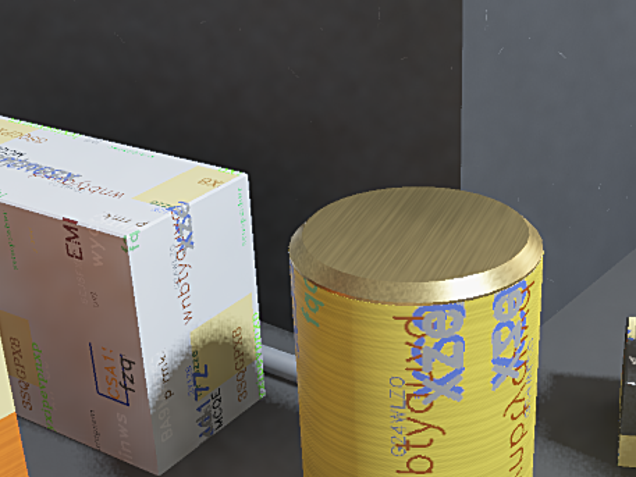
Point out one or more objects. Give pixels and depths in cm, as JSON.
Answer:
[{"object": "can", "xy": [416, 385], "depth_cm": 31.3}, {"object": "box", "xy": [116, 287], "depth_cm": 38.4}]

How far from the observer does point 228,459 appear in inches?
16.55

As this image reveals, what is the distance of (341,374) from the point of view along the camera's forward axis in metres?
0.32

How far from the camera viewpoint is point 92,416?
422 mm

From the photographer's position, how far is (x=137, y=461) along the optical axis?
416 mm

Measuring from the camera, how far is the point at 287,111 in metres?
0.46

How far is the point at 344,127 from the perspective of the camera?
0.44 metres

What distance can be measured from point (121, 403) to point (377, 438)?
0.400 ft

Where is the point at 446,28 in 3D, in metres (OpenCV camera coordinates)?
(0.044, -0.072, 0.395)

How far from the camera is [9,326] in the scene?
17.00 inches

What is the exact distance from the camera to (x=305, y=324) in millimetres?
327

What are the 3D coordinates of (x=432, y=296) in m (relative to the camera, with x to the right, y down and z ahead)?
(0.030, 0.015, 0.302)
